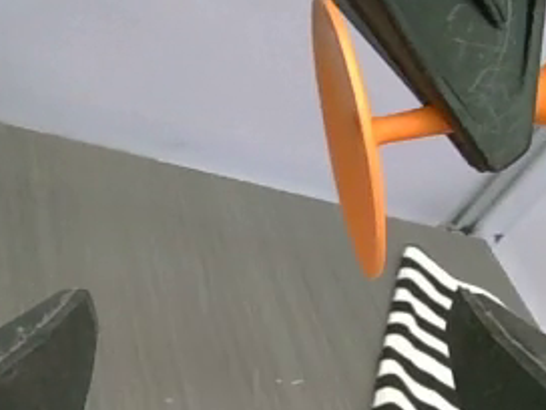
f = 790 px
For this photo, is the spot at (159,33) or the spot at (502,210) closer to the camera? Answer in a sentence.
The nearer to the camera, of the spot at (159,33) and the spot at (502,210), is the spot at (159,33).
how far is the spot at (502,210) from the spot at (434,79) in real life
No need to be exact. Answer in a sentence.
Going straight from the spot at (434,79) to the spot at (502,210) covers 0.83 m.
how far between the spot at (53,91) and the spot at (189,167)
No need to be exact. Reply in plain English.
Straight-line distance, the spot at (53,91) to the spot at (189,167): 0.15 m.
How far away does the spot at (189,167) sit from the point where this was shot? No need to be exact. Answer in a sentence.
The spot at (189,167) appears at a camera distance of 0.77 m.
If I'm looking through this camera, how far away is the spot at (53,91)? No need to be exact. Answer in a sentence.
From where the picture was taken, the spot at (53,91) is about 0.73 m away.
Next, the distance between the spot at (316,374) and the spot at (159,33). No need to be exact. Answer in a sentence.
distance from the spot at (316,374) to the spot at (159,33) is roughly 0.33 m
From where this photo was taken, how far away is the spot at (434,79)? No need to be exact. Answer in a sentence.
By my estimate, the spot at (434,79) is 0.20 m from the camera.
